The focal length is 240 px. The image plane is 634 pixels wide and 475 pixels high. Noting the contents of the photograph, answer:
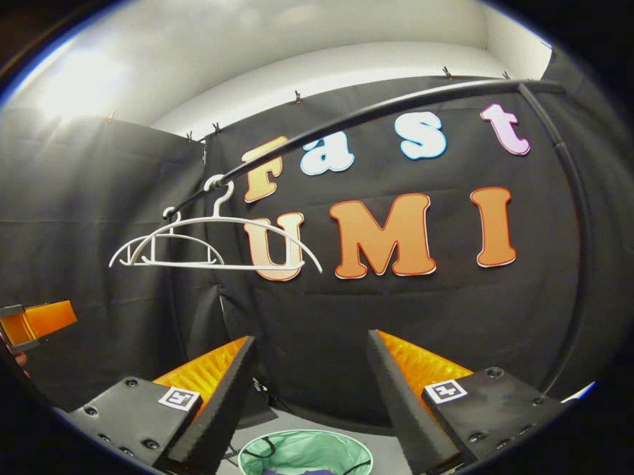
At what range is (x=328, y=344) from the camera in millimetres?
917

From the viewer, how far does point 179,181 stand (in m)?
1.137

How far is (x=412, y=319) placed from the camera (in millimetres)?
759

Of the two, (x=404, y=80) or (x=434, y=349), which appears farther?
(x=404, y=80)

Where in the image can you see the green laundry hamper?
(340, 455)

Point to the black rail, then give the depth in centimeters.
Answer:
[375,109], 21.4 centimeters

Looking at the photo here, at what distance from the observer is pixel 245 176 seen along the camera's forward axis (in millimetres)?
1146

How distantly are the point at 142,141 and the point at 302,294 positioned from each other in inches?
51.85

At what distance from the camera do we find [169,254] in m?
1.011

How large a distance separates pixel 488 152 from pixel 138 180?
5.354 ft

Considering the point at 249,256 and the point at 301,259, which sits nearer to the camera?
the point at 301,259

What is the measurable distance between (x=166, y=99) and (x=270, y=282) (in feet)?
8.547

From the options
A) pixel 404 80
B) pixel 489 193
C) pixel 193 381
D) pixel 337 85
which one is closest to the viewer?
pixel 193 381

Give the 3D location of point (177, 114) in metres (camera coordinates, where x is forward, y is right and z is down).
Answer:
(2.075, -1.694, -1.726)

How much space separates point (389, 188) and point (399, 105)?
2.147ft

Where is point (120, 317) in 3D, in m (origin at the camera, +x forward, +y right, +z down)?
(0.699, -0.879, 0.412)

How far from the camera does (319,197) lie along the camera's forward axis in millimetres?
953

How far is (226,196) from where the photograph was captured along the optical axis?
0.439 m

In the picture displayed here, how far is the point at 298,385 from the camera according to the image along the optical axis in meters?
0.996
